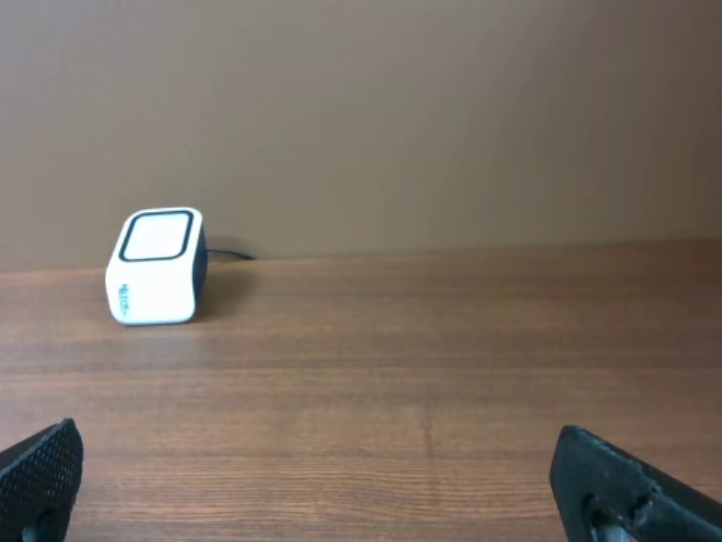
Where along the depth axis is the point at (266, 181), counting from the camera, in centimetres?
Close to 60 cm.
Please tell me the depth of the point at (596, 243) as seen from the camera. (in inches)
Roughly 26 in from the viewpoint.
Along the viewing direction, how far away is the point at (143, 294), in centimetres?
48 cm, roughly.
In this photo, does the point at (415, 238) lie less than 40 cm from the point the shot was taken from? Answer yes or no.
No.
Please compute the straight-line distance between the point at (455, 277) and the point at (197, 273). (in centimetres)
roughly 29 cm
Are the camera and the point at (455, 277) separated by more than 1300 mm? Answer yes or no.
No.
